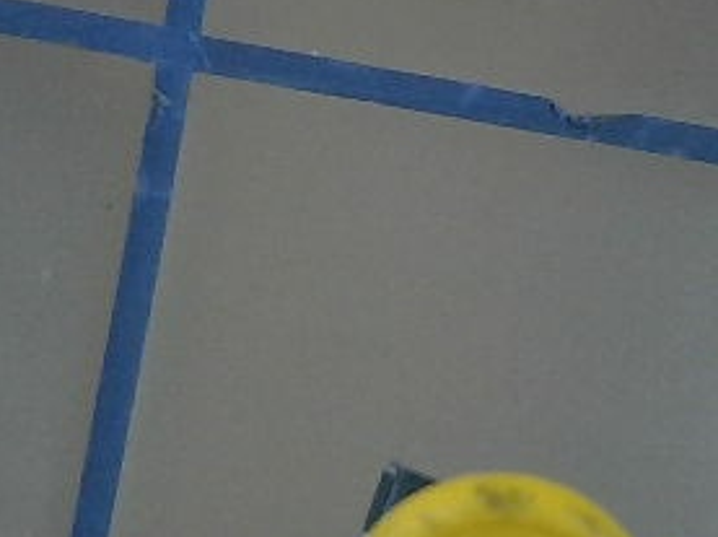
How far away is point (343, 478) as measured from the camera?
1.108 feet

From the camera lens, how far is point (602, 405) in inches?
13.38

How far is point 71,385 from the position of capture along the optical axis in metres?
0.331

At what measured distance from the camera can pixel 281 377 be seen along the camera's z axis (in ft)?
1.097

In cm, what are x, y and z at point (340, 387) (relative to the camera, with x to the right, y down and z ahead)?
(-0.5, 3.3, 33.5)

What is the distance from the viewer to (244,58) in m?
0.326

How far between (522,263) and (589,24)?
0.069 meters

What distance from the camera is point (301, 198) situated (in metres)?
0.330

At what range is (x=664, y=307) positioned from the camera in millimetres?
338

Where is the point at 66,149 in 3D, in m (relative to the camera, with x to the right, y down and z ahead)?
(-0.079, -0.032, 0.326)

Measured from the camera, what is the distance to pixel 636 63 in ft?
1.088

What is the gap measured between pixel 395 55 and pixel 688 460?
141 mm

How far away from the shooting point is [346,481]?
33.8 centimetres

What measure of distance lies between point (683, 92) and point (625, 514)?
0.120 metres

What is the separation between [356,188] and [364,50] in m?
0.038

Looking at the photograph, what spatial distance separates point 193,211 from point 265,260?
0.024m

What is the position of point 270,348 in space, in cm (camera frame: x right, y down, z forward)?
(-2.4, 2.2, 33.3)
